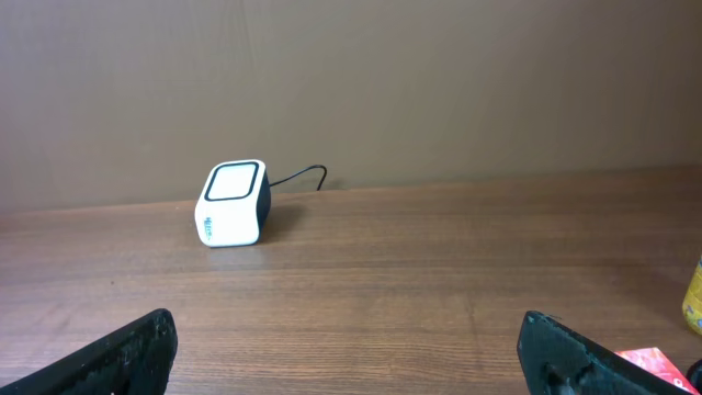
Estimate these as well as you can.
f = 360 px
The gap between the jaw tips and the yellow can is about 35.5 cm.
